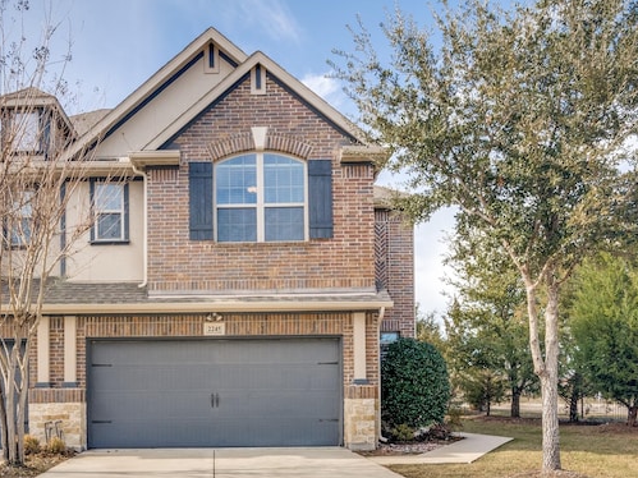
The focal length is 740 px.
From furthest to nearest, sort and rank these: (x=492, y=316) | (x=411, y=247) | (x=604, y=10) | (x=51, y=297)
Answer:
(x=492, y=316) > (x=411, y=247) > (x=51, y=297) > (x=604, y=10)

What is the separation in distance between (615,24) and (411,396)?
311 inches

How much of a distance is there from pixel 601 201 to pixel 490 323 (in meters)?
11.6

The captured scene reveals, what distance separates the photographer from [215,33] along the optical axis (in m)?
16.4

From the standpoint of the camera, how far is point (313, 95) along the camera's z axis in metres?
14.2

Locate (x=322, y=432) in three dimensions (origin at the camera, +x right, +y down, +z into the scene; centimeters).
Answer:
(7, 363, 1394)

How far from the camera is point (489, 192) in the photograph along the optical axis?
11179 mm

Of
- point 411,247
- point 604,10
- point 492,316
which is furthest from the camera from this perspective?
point 492,316

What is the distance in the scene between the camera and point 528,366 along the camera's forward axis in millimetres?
20384

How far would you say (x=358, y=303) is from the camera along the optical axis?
1342 centimetres

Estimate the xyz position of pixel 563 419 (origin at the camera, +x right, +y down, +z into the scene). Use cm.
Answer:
(682, 505, 2097)

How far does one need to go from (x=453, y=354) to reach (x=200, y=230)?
10293mm

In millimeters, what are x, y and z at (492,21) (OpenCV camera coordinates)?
(2514, -3154, 10861)

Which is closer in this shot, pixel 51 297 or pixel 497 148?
pixel 497 148

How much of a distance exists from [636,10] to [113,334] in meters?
10.2

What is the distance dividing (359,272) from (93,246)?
17.6 feet

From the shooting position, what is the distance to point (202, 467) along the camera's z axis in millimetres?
11552

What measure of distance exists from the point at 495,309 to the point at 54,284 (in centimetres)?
1239

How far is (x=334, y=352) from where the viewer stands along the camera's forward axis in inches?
554

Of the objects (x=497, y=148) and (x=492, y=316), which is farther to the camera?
(x=492, y=316)

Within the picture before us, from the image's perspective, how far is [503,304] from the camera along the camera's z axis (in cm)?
2122

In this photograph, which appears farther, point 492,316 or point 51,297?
point 492,316

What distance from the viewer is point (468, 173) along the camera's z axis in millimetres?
11165
